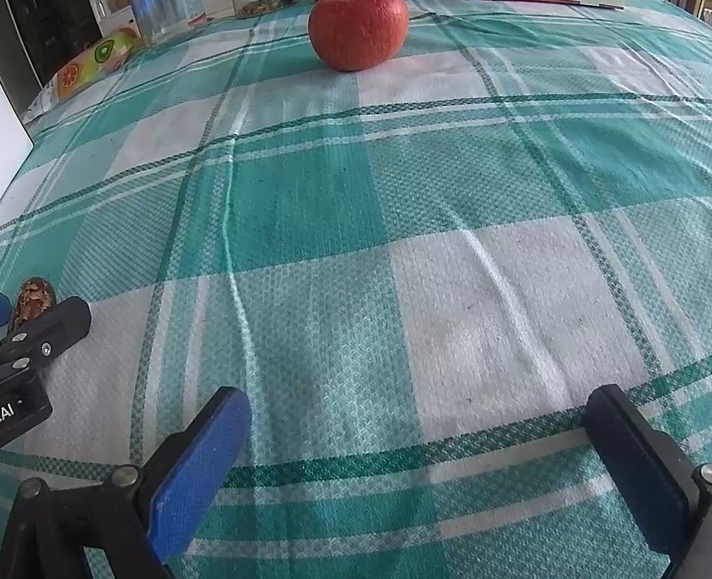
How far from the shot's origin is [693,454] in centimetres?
8.1

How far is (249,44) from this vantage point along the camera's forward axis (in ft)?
1.04

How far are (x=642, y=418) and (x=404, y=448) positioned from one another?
0.213 ft

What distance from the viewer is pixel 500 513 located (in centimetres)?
9.0

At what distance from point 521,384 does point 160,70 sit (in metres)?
0.43

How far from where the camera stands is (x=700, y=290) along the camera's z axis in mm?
111

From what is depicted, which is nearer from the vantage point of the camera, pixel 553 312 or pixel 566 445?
pixel 566 445

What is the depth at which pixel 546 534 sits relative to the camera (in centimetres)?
8.3

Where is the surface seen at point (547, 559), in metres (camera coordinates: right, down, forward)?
(0.047, 0.073, 0.079)

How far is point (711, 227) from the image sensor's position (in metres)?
0.13

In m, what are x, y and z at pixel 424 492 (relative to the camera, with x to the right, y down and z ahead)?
(0.017, 0.055, 0.097)

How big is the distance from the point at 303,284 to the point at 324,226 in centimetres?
2.9

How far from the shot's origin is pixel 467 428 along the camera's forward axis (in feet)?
0.34

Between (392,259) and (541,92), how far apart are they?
154mm

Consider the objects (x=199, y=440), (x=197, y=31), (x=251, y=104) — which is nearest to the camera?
(x=199, y=440)

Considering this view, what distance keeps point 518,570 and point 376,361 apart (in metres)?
0.08

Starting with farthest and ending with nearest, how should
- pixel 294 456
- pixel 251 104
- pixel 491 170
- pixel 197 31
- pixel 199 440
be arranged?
pixel 197 31, pixel 251 104, pixel 491 170, pixel 294 456, pixel 199 440

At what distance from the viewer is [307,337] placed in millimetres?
130

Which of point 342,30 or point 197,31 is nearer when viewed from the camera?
point 342,30

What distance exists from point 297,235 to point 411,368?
7.3 cm

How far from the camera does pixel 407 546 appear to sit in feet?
0.29

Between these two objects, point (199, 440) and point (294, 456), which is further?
point (294, 456)

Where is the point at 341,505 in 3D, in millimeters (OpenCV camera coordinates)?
(-6, 59, 98)
